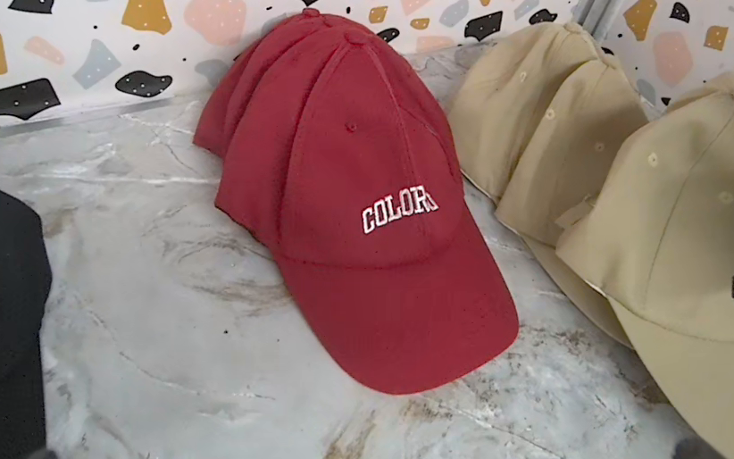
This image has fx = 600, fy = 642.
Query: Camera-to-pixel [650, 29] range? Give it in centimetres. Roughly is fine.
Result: 71 centimeters
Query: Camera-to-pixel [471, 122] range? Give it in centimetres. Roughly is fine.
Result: 53 centimeters
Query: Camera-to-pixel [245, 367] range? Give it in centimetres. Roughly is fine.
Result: 40 centimeters
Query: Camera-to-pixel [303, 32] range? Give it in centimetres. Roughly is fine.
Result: 45 centimeters
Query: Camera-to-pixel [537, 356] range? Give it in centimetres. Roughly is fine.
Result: 45 centimeters
